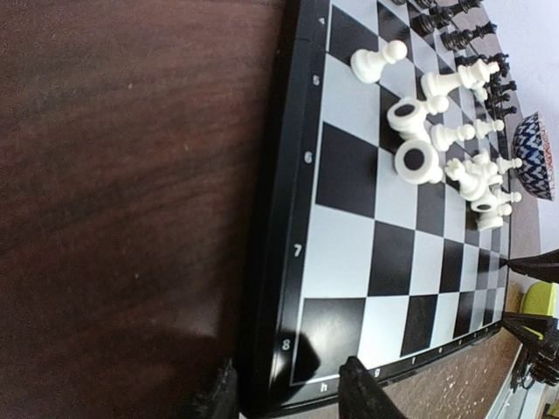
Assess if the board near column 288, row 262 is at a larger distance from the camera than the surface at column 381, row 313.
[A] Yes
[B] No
B

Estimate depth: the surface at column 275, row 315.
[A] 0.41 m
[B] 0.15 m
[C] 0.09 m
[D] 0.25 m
C

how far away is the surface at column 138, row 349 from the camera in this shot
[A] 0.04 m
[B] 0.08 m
B

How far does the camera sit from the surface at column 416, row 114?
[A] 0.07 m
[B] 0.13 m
B

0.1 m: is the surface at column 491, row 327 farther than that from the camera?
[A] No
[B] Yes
B

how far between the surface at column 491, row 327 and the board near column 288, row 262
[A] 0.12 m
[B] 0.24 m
B

